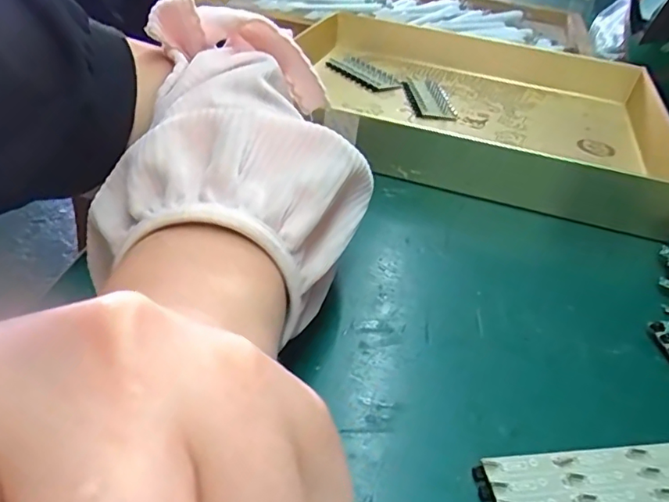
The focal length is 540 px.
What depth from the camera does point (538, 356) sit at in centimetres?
26.5

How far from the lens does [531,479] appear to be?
20.4cm

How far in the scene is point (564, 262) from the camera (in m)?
0.330

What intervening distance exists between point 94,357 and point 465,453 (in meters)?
0.177

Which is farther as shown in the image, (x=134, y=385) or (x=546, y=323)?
(x=546, y=323)

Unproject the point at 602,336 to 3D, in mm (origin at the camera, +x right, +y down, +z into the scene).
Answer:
(140, 45, 279)

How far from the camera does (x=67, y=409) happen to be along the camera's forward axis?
6.8 cm

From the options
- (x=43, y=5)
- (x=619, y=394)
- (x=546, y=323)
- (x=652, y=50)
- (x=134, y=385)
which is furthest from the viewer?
(x=652, y=50)

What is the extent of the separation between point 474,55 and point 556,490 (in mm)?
473

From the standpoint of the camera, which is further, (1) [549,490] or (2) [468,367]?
(2) [468,367]

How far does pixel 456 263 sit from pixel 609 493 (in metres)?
0.148

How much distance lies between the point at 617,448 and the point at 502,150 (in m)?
0.205

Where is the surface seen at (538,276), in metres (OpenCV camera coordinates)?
(0.120, 0.015, 0.317)

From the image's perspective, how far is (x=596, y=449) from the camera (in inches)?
8.57

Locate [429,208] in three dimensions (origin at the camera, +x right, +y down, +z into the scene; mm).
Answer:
(65, -29, 366)

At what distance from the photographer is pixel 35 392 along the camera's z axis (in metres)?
0.068

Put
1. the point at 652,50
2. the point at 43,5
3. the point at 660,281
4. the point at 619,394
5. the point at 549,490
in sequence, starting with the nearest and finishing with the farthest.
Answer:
the point at 549,490
the point at 43,5
the point at 619,394
the point at 660,281
the point at 652,50

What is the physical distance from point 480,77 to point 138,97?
1.384 feet

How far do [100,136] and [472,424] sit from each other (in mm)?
204

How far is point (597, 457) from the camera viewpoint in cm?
21.5

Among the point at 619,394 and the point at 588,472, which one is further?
the point at 619,394

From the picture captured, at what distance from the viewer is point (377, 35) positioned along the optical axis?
0.598 m

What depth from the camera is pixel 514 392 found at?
242 millimetres
